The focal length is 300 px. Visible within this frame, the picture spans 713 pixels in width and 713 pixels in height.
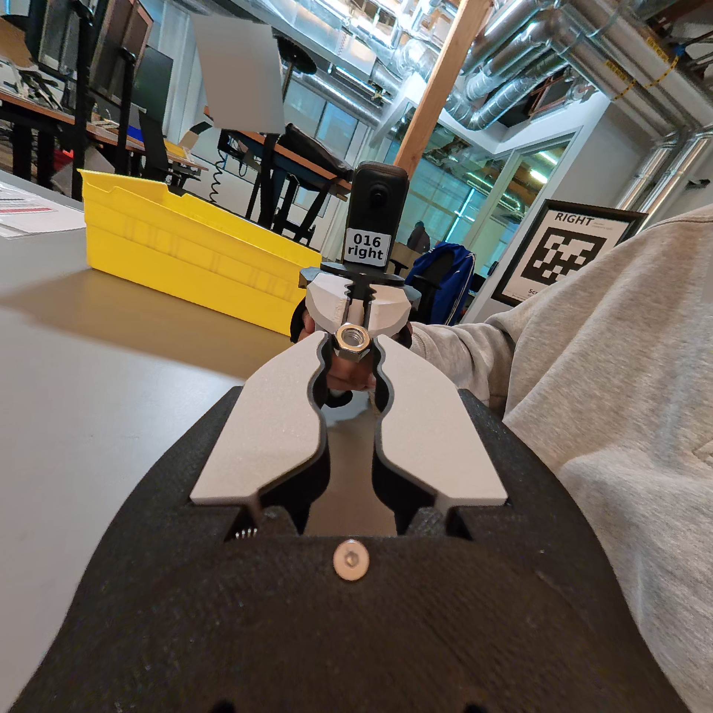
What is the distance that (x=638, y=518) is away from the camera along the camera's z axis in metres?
0.19

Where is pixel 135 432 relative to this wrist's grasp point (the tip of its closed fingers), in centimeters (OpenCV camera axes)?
(-14.4, 5.9, 5.3)

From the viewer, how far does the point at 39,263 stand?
1.056ft

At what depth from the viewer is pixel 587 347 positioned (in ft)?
0.91

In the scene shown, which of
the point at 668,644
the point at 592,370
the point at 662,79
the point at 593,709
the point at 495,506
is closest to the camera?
the point at 593,709

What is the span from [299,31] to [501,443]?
5532mm

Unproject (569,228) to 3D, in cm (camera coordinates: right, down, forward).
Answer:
(59.4, -35.5, 83.3)

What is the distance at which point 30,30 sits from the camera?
0.66 meters

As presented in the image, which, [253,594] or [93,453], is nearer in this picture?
[253,594]

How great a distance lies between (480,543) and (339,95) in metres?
6.58

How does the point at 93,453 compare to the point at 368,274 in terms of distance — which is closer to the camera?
the point at 93,453

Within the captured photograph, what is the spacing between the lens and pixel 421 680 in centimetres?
3.8

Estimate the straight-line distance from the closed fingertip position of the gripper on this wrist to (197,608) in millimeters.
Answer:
112

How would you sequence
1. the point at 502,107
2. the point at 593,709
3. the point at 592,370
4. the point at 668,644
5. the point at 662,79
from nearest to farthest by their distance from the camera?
the point at 593,709 < the point at 668,644 < the point at 592,370 < the point at 662,79 < the point at 502,107

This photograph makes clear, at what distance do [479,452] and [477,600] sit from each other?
0.03 meters

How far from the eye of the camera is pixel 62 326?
25.4 cm

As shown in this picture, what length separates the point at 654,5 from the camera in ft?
5.61

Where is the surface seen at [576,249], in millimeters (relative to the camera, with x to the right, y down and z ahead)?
(604, -294, 821)

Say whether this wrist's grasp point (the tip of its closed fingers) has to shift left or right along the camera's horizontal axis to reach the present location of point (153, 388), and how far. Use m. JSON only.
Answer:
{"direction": "left", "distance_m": 0.159}

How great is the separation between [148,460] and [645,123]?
3570 millimetres

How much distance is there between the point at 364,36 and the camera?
3458 mm

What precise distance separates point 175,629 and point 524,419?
31.6cm

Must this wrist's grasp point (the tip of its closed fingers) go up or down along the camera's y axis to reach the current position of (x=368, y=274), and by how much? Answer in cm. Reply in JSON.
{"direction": "up", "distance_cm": 5.6}

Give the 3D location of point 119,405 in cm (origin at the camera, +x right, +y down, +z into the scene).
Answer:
(-16.6, 3.4, 20.9)

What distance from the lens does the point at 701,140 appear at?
2101mm

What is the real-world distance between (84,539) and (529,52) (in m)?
3.61

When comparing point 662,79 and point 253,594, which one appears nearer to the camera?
point 253,594
